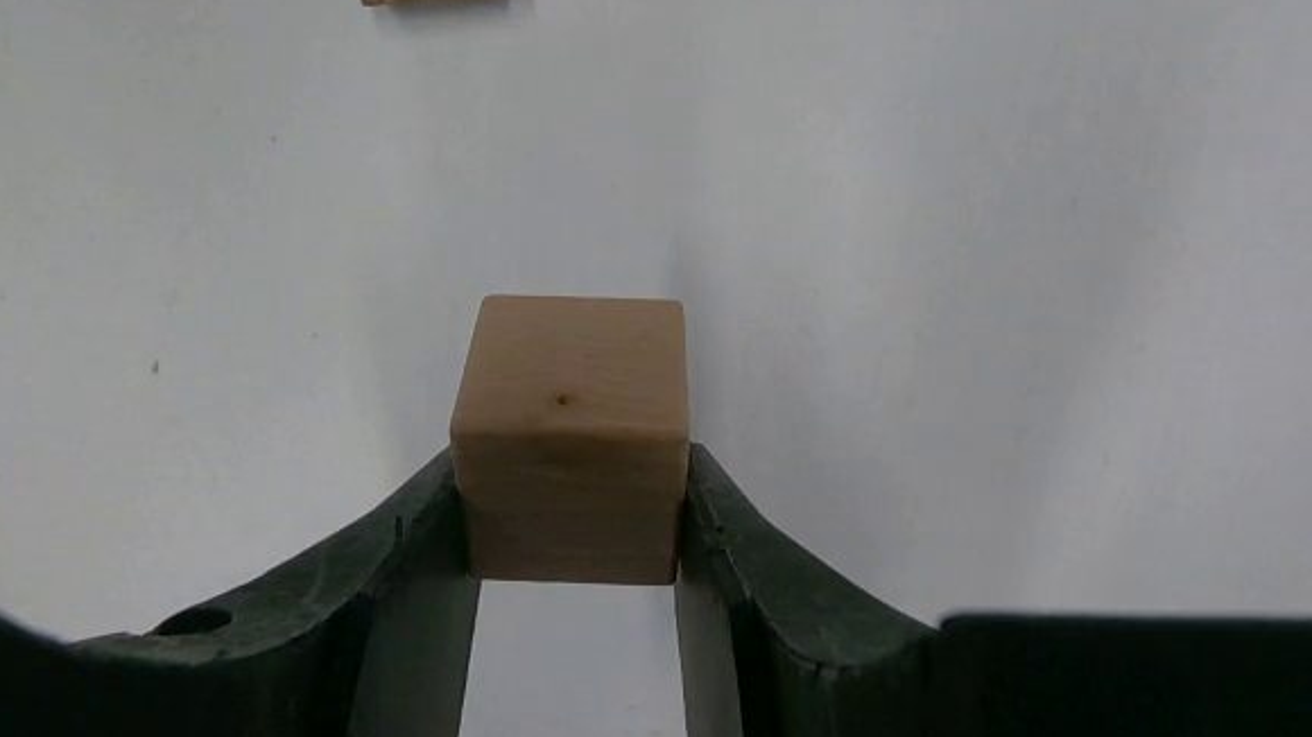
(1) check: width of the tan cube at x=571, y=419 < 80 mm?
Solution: yes
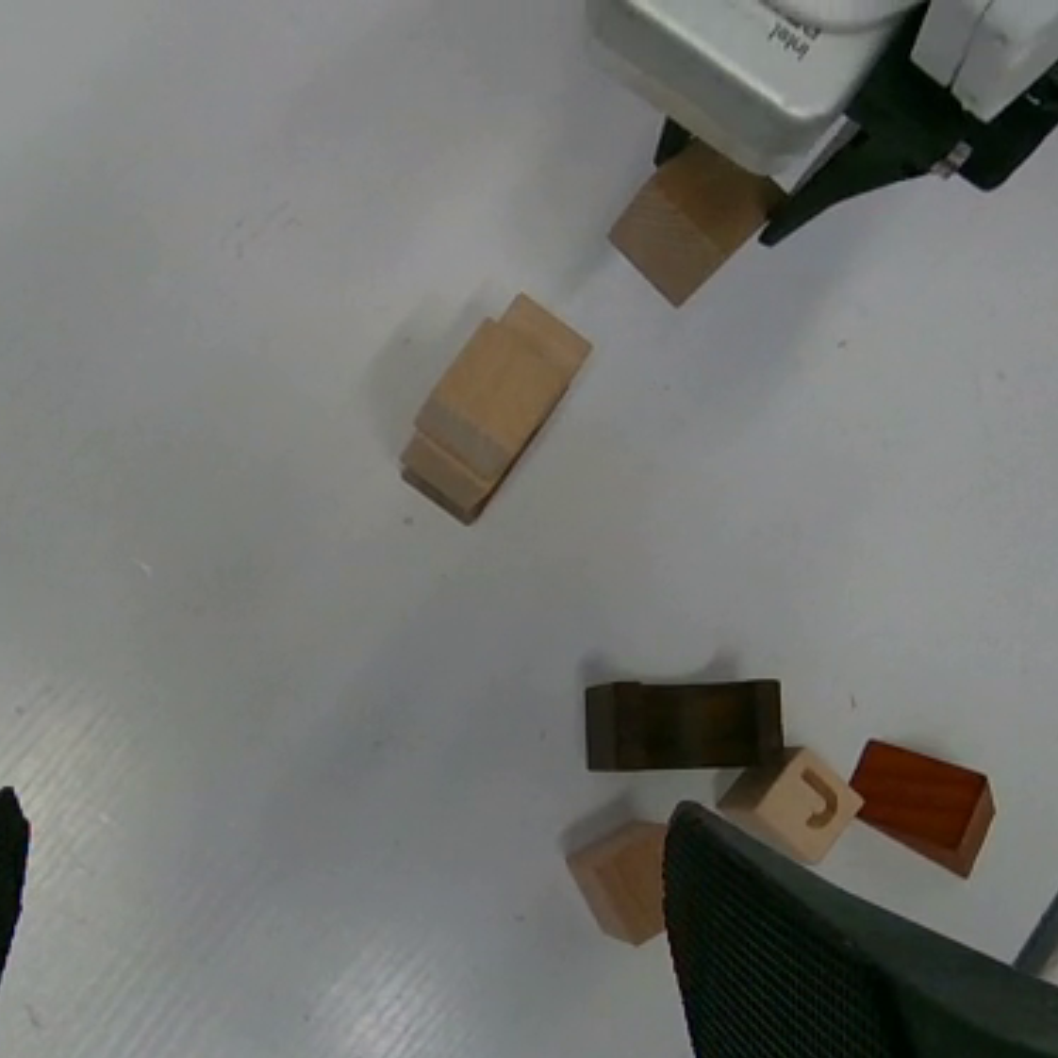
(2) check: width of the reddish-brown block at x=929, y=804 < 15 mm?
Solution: no
